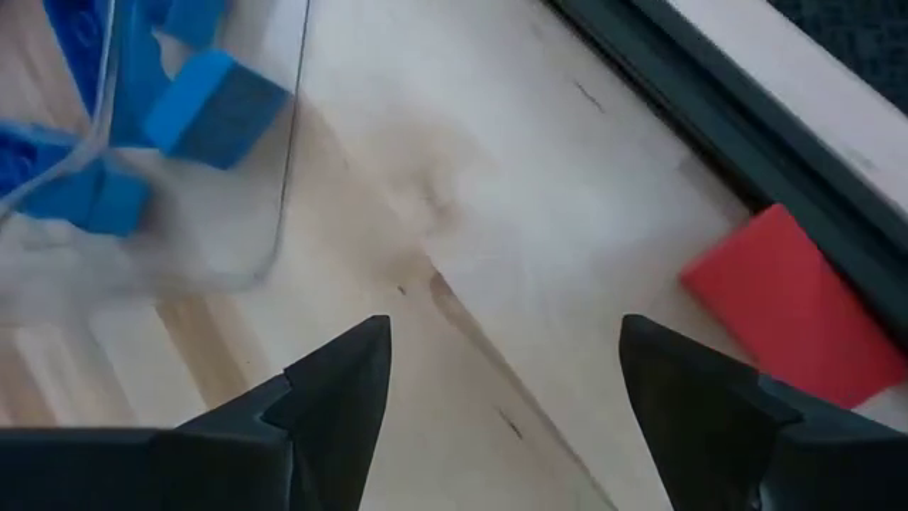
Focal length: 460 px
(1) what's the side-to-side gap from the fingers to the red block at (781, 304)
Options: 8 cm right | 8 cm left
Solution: 8 cm right
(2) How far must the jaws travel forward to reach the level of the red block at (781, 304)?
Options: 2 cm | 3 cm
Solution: 2 cm
